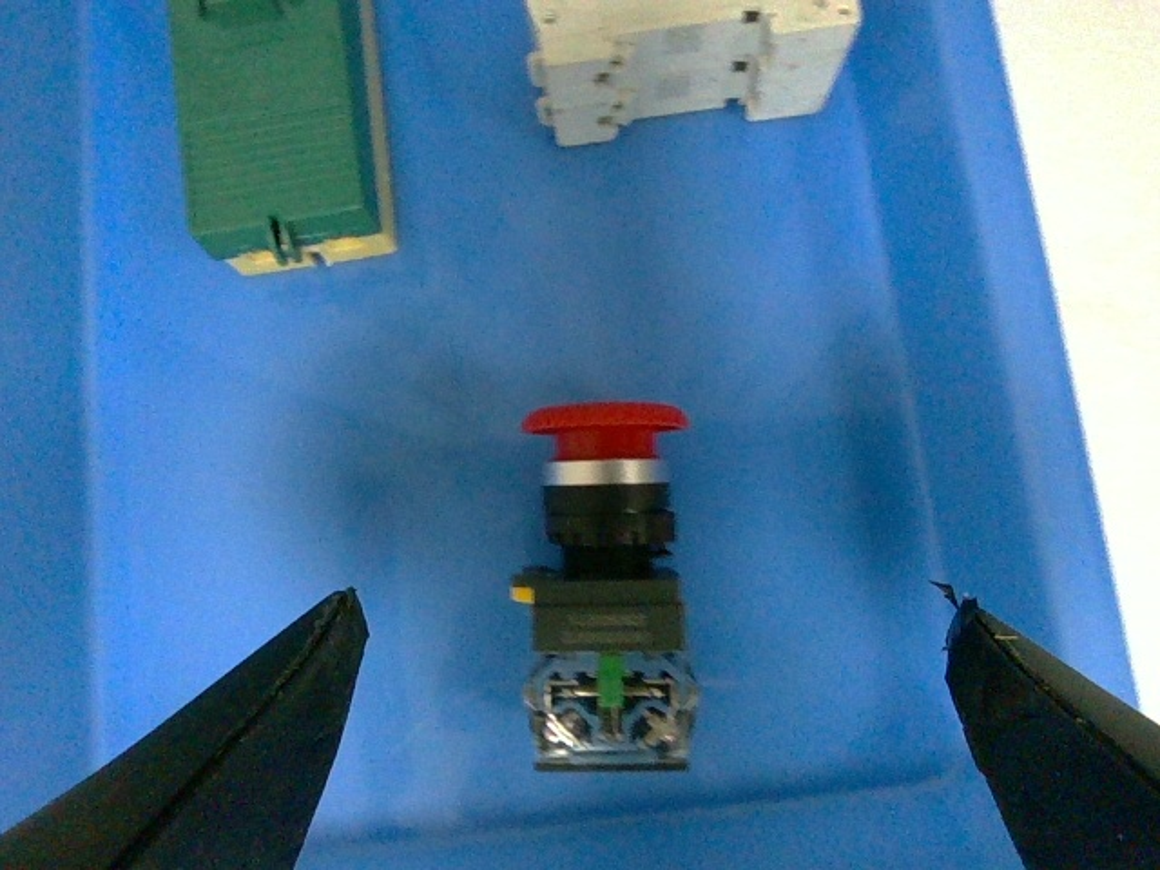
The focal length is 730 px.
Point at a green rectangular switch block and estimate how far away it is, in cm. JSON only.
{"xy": [283, 129], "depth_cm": 17.0}
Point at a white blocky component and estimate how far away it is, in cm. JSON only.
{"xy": [687, 64], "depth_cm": 17.5}
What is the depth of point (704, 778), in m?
0.17
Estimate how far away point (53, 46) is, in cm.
19.7
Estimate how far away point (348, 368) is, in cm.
19.1
